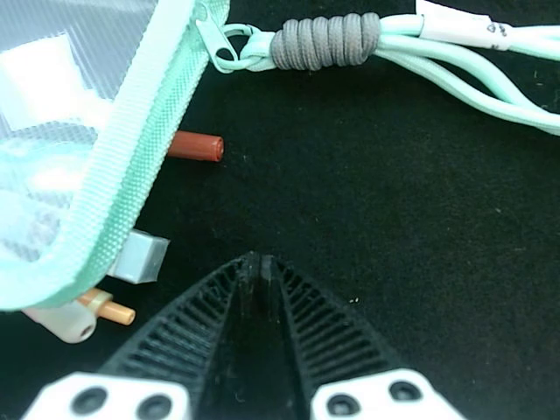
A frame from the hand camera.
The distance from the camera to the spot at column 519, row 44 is 0.156 m.
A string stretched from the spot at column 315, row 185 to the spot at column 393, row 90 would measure 0.053 m.
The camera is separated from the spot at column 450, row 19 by 0.153 m.
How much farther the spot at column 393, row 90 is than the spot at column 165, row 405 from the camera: 0.097 m.
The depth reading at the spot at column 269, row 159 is 0.171 m.
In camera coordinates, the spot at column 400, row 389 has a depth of 0.078 m.
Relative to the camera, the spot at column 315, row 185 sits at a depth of 0.167 m.
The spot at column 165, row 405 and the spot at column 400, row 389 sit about 0.045 m from each other.
